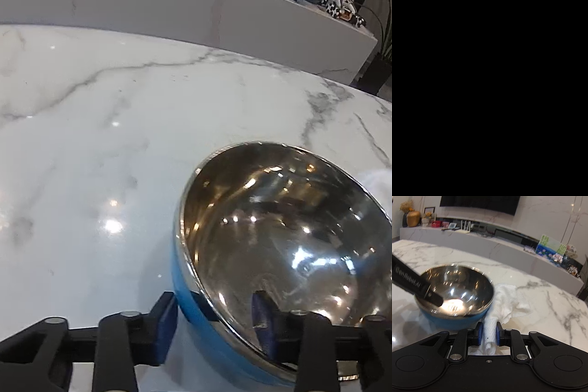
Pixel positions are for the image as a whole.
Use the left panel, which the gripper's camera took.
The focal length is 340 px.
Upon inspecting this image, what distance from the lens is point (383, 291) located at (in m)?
0.148

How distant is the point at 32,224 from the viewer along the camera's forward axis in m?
0.180

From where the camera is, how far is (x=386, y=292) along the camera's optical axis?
0.479 ft

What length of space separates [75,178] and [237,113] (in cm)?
16.5

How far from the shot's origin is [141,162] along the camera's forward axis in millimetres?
234

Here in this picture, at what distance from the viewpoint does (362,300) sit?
0.504ft

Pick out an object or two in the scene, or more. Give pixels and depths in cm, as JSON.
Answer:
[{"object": "marble table", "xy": [2, 150], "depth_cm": 20.6}, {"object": "bowl", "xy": [296, 242], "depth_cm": 17.5}]

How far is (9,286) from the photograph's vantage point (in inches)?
6.04

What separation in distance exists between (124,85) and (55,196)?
0.440 ft

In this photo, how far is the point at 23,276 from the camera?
0.524 ft

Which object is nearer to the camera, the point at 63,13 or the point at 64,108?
the point at 64,108

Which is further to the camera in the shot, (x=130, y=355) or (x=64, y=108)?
(x=64, y=108)

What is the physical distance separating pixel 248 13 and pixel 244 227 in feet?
4.056

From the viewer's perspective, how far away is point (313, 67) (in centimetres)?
136.9

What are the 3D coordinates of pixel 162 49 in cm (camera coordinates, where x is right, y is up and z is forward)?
(-3.7, 16.0, 35.1)

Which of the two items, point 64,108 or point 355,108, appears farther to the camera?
point 355,108

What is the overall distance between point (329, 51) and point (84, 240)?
1448 millimetres

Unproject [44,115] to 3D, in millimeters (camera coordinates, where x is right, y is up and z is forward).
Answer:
(-113, 62, 237)
